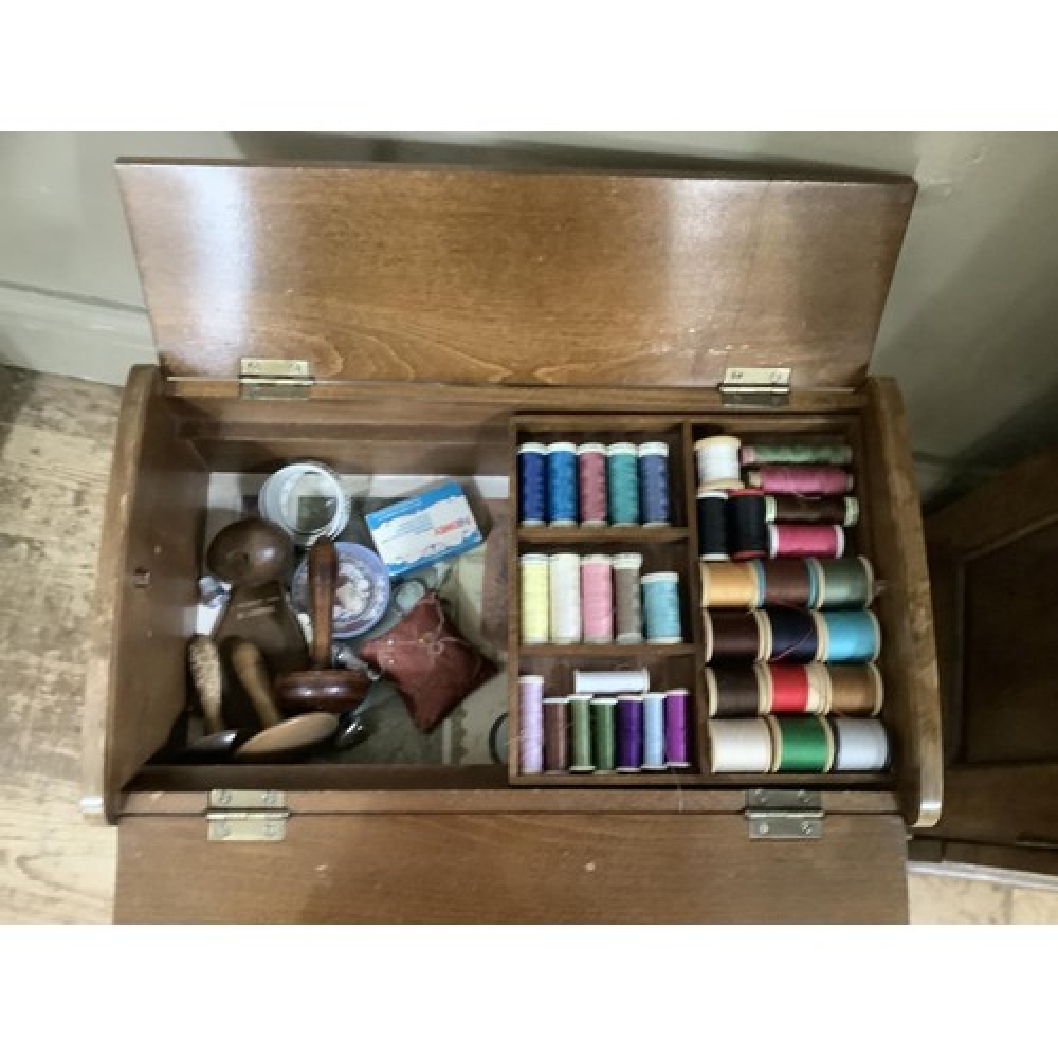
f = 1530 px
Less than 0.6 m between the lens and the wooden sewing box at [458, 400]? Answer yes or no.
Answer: no
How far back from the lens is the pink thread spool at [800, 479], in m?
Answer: 0.874 m
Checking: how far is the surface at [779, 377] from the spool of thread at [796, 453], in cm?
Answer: 5.2 cm
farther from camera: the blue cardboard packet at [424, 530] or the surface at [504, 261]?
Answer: the blue cardboard packet at [424, 530]
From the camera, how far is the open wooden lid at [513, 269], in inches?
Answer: 31.9 in
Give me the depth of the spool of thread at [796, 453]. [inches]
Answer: 34.6 in
